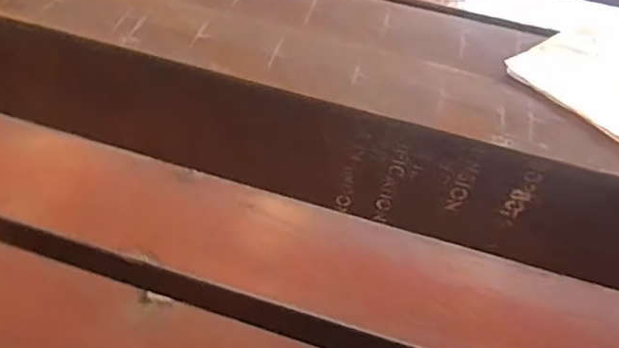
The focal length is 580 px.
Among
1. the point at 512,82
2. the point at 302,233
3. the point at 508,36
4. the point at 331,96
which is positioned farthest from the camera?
the point at 508,36

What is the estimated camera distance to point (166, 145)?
125.3 cm

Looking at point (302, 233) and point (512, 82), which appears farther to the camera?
point (512, 82)

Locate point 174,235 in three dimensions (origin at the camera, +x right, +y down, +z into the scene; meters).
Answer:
(-0.196, 0.089, 0.822)

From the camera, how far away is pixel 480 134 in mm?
1032

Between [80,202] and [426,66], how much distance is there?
26.75 inches

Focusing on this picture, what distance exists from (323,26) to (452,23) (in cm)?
26.7

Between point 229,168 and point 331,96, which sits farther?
point 229,168

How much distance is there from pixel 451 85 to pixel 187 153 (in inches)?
21.80

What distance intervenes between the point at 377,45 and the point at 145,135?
1.690 ft

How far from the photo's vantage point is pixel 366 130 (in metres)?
1.21

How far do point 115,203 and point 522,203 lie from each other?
2.589ft

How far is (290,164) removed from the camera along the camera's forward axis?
1.28 m

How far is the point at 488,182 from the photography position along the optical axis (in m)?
1.20

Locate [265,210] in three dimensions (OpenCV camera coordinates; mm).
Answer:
(-65, 53, 842)

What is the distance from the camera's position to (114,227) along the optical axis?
80.4 centimetres

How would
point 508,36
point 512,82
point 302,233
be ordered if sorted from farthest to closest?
point 508,36, point 512,82, point 302,233

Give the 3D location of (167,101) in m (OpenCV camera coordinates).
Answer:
(-0.306, -0.157, 1.225)

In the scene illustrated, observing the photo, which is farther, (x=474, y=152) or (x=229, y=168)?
(x=229, y=168)

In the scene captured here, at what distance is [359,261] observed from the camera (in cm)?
82.9

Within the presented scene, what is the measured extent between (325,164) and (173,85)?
36.7 centimetres

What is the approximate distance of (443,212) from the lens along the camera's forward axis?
49.11 inches

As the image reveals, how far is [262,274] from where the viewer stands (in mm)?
829
